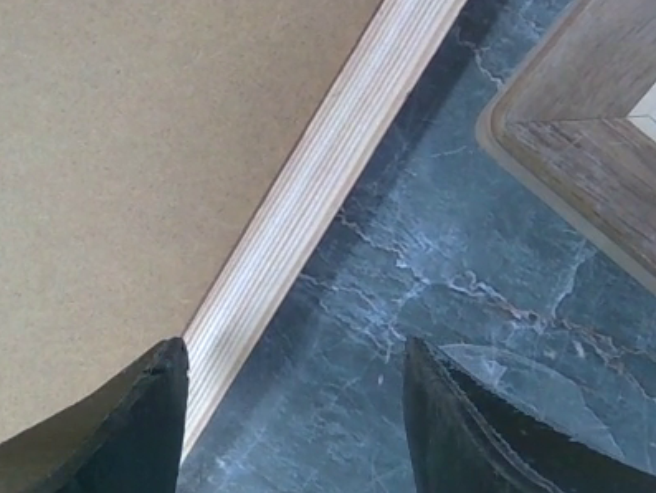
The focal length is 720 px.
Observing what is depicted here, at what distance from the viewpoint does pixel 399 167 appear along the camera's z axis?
18.0 centimetres

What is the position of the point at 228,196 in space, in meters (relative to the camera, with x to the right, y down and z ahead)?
(-0.024, -0.012, 0.174)

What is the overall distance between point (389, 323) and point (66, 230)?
84 mm

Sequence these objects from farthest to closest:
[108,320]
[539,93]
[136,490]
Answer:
[108,320]
[539,93]
[136,490]

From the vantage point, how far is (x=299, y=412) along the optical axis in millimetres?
186

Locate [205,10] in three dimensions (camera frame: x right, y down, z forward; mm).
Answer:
(-29, -55, 169)

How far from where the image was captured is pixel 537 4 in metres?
0.18

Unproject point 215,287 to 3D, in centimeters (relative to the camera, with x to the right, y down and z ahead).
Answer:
(-2.7, 1.0, 16.8)

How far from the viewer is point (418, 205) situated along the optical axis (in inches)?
7.11

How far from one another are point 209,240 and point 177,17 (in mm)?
53

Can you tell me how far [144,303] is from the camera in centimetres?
17.7

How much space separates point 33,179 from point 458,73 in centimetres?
10.8

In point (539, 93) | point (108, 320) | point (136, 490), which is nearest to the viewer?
point (136, 490)

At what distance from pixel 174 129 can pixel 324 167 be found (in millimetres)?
40

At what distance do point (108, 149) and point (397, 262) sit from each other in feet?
0.25

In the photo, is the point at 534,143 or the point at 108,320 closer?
the point at 534,143

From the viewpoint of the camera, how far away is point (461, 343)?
0.601 feet

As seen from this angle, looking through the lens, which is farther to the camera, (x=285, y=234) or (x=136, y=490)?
(x=285, y=234)

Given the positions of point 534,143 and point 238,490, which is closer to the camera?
point 534,143

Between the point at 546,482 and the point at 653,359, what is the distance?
0.402ft

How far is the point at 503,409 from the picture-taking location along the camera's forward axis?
0.10 meters

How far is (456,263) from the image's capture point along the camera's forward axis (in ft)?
0.60

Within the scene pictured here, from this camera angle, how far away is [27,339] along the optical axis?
0.18 metres
